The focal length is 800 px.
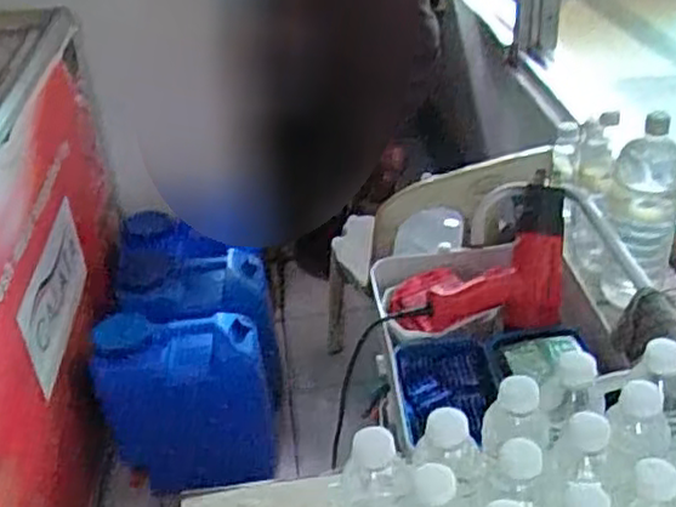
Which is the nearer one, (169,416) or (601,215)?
(601,215)

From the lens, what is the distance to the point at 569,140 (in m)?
1.270

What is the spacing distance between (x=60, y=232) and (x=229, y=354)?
419mm

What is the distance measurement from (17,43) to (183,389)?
834mm

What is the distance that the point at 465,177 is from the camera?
137.8 centimetres

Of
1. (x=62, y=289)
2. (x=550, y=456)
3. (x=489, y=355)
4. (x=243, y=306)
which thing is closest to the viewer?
(x=550, y=456)

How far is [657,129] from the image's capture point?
1.003 m

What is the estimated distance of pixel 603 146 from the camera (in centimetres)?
115.8

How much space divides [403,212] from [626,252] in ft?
1.416

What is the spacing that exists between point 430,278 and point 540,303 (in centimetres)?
17.7

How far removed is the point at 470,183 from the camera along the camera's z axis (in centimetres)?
138.5

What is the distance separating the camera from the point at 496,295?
1095mm

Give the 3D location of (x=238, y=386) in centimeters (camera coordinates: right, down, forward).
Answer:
(-21.1, 28.2, 170.1)

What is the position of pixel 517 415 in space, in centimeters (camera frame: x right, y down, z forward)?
(14.9, 13.4, 65.7)

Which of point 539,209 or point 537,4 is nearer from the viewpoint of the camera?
point 539,209

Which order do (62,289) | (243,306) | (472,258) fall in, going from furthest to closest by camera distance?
(243,306)
(62,289)
(472,258)

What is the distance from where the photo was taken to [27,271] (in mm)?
1430

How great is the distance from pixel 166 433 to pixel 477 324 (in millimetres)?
883

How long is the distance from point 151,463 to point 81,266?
45.5 centimetres

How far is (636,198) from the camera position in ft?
3.555

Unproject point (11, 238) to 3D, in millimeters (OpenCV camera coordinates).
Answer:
(-535, -25, 1324)

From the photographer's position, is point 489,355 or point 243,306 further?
point 243,306

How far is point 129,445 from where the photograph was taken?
1739mm
